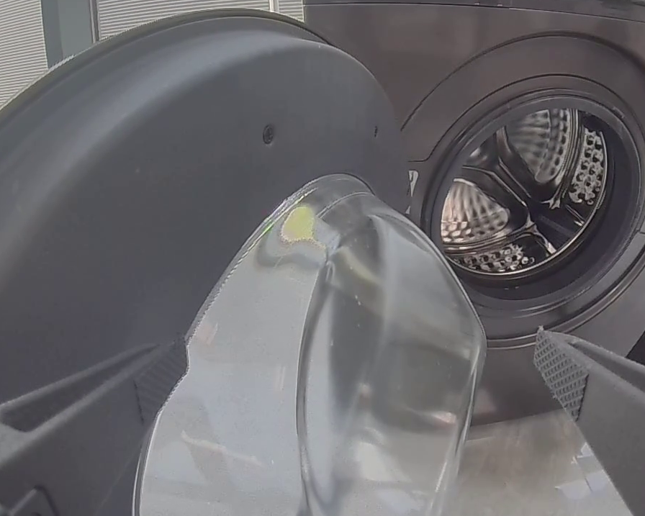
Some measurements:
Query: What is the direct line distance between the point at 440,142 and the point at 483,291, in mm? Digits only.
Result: 248
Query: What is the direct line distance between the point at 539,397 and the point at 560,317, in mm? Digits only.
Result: 203
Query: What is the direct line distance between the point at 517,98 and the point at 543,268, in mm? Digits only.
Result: 316
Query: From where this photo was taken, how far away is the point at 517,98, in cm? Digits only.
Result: 36.0
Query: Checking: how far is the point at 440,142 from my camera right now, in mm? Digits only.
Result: 395
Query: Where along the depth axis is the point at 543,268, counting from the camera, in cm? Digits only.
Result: 56.1
